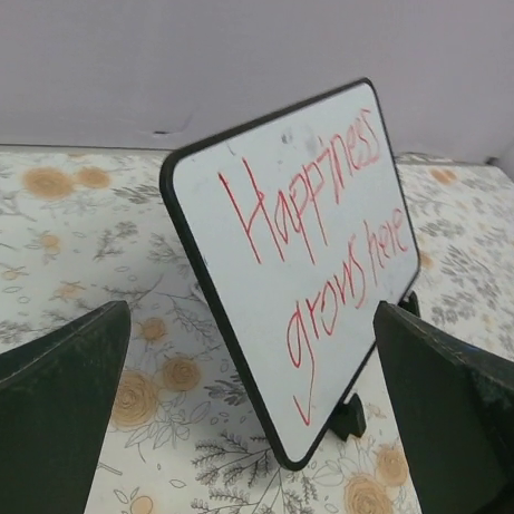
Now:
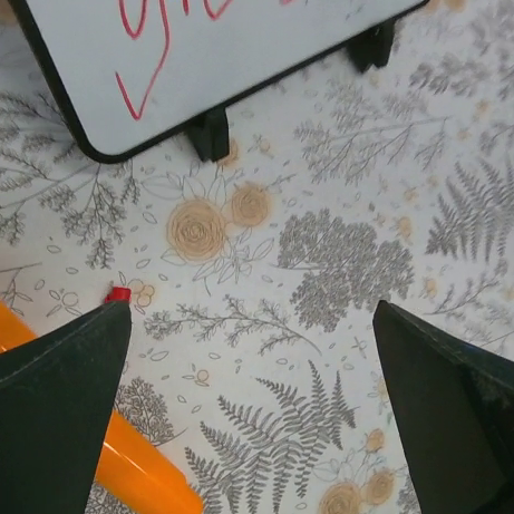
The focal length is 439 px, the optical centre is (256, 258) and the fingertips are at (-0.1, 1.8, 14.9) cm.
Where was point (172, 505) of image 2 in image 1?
out of view
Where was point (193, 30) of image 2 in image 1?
[323, 347]
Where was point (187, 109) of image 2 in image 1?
[331, 403]
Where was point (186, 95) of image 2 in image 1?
[328, 393]
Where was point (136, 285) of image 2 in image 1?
out of view
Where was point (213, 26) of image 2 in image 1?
[331, 339]
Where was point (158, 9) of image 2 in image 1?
[305, 343]
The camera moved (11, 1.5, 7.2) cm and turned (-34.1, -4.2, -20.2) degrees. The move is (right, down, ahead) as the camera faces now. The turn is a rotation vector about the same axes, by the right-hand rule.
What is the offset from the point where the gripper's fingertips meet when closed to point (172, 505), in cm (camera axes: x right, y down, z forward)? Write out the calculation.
Same point in image 1: out of view, so can't triangulate
Depth ≈ 24.4 cm
Right of the camera ≈ -4.7 cm
Down from the camera ≈ 13.9 cm
From the fingertips = (right, down, depth) − fingertips = (-4.7, 13.9, 24.4) − (-0.1, 1.8, 14.9) = (-4.6, 12.1, 9.5) cm
If I closed now, would that point be between the fingertips? no
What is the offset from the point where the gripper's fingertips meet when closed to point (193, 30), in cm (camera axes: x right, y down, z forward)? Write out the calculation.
Same point in image 1: (323, 347)
Lens distortion: small
Corrected for the turn = (323, 347) rotated by (34.1, 4.2, 20.2) degrees = (372, 106)
Shift in x = 372 − 193 = 179 px
Pixels from centre = 372 − 256 = 116 px
Depth = (focal length × move right − pixels from centre × move ahead) / shift = (439 × 11 − 116 × 7.2) / 179 = (4829 − 835.2) / 179 = 3993.8 / 179 = 22.3 cm
Right of the camera = (x − centre x) × depth / focal length = (193 − 256) × 22.3 / 439 = -3.2 cm
Down from the camera = (y − centre y) × depth / focal length = (30 − 258) × 22.3 / 439 = -11.6 cm
From the fingertips = (right, down, depth) − fingertips = (-3.2, -11.6, 22.3) − (-0.1, 1.8, 14.9) = (-3.1, -13.4, 7.4) cm
If I closed now, would that point be between the fingertips? no
